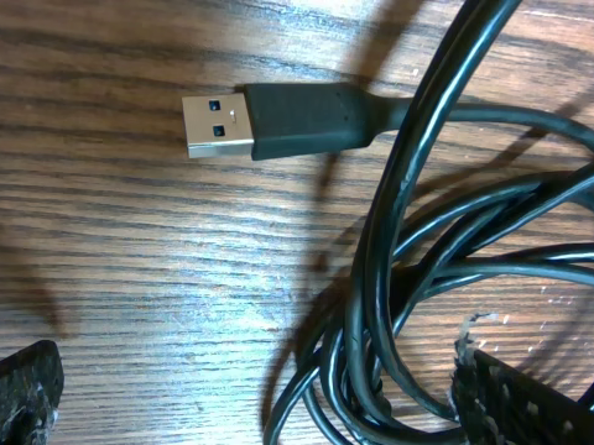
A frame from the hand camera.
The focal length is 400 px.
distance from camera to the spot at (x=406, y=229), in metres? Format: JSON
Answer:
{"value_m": 0.105}
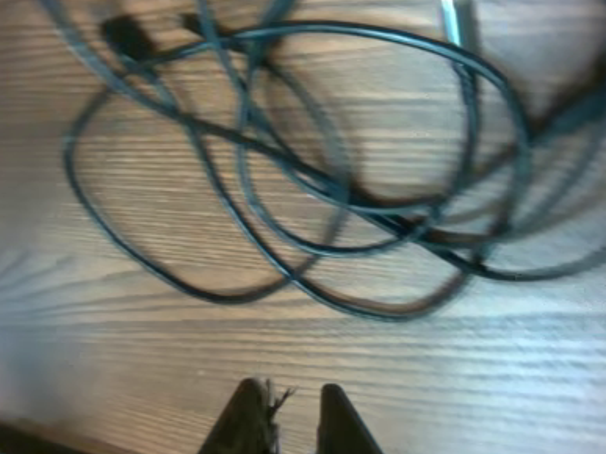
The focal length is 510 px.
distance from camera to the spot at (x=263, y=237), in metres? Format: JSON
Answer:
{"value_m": 0.270}
